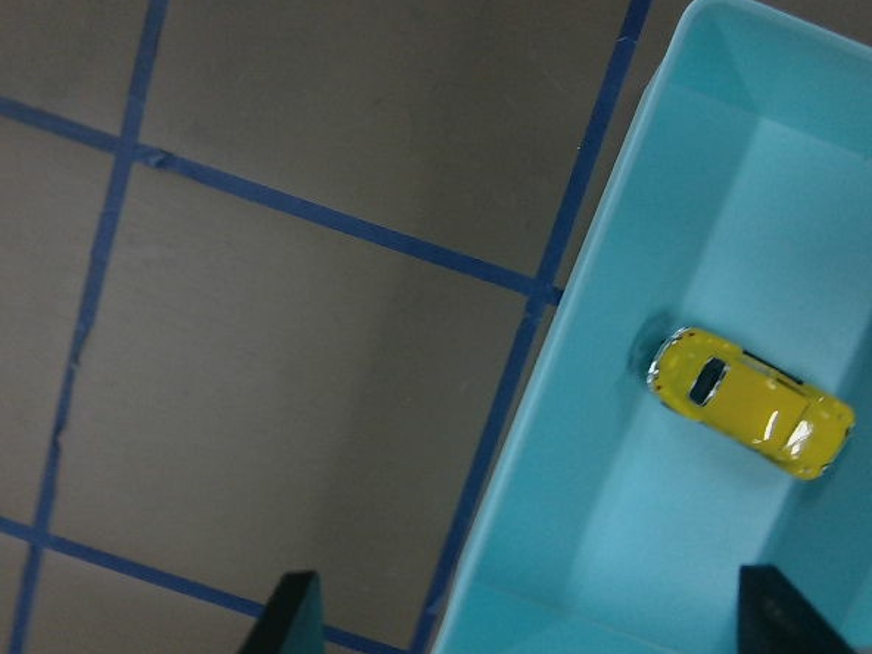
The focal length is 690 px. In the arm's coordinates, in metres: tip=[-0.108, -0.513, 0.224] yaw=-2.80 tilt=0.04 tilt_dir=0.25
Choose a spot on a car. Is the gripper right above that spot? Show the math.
Car: pixel (704, 377)
Where the gripper would land: (514, 430)
Gap right in the image ≈ 0.096 m
Gap up in the image ≈ 0.015 m
Image right, in the arm's axes = (cos(yaw), sin(yaw)) = (cos(-2.80), sin(-2.80)) = (-0.942, -0.335)
Image up, in the arm's axes = (-sin(yaw), cos(yaw)) = (0.335, -0.942)
Move = gap right × image right + gap up × image up = 0.096 × (-0.942, -0.335) + 0.015 × (0.335, -0.942) = (-0.085, -0.046) m
New position = tip + move = (-0.108, -0.513) + (-0.085, -0.046) = (-0.193, -0.559) m
Distance to move = √((-0.085)² + (-0.046)²) = 0.097 m
Lined up (within 0.02 m)? 0.097 ≥ 0.02, so no
